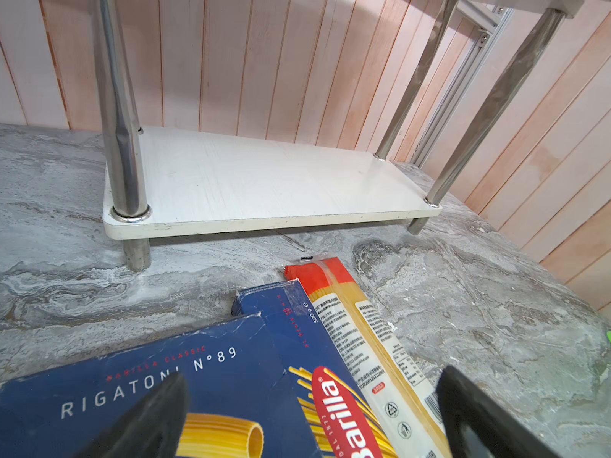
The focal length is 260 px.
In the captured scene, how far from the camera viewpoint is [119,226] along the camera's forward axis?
0.22 meters

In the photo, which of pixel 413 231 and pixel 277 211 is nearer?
pixel 277 211

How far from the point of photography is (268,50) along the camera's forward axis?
51.1 cm

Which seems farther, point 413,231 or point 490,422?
point 413,231

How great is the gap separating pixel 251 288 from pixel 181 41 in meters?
0.43

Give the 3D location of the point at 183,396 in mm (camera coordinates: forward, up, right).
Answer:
(89, -55, -42)

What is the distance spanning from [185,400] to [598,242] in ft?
2.77

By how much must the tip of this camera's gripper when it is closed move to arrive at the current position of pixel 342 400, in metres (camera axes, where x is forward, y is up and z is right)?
(0.100, -0.070, 0.027)

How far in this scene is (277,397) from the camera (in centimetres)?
15.9

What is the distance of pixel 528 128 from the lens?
2.122ft

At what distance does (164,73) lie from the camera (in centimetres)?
46.2

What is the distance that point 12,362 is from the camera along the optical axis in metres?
0.19

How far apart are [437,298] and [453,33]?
66.8 centimetres

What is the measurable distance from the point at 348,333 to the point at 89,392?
0.648ft

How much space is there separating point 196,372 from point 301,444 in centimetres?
7.4

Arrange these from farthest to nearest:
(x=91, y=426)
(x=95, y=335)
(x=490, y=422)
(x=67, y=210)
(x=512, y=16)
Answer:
(x=512, y=16), (x=67, y=210), (x=95, y=335), (x=91, y=426), (x=490, y=422)

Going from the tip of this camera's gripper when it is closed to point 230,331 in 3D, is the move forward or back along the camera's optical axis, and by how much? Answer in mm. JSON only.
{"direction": "forward", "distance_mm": 88}

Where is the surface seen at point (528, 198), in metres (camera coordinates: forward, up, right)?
(0.656, 0.075, 0.584)

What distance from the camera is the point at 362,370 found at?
231 millimetres

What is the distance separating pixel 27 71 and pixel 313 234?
18.57 inches

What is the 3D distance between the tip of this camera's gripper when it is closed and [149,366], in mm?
112

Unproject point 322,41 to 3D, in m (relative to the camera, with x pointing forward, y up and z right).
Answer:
(0.546, 0.366, 0.038)

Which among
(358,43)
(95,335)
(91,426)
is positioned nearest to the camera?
(91,426)

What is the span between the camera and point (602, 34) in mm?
538

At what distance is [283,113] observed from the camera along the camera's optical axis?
59.9cm

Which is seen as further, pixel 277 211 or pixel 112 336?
pixel 277 211

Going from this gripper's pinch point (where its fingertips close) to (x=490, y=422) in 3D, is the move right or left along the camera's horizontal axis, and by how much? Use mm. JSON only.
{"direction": "right", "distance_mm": 48}
